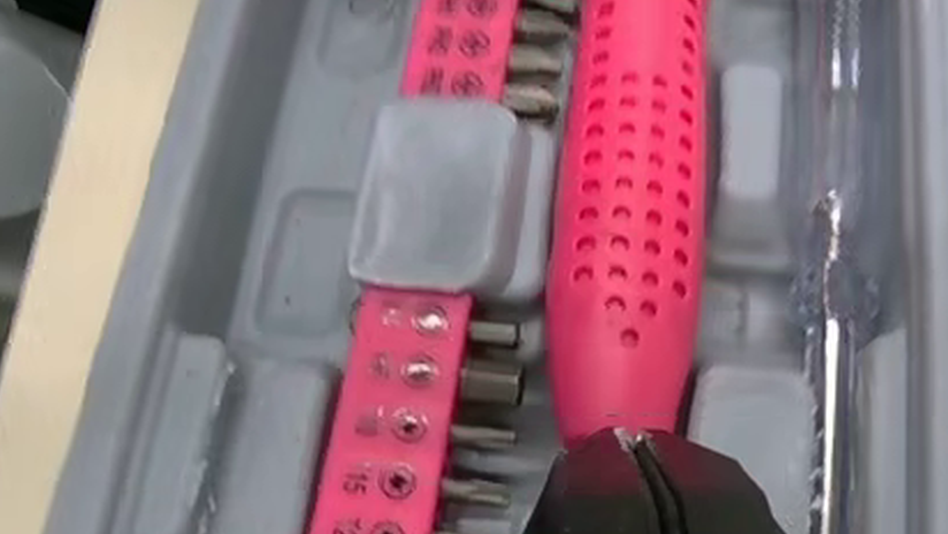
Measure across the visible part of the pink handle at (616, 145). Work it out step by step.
Physical span ~ 2.2 cm
Opposite edges: (563, 141), (705, 154)
Apparent span = sqrt((705 - 563)**2 + (154 - 141)**2) = 143 px
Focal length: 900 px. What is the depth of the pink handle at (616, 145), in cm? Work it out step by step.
Distance from the camera = focal length * physical span / apparent span = 900 * 2.2 / 143 = 13.8 cm
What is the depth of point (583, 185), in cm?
13.2
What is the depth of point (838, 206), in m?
0.14
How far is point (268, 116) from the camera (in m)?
0.15
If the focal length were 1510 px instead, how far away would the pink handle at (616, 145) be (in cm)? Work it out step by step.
Distance from the camera = focal length * physical span / apparent span = 1510 * 2.2 / 143 = 23.2 cm
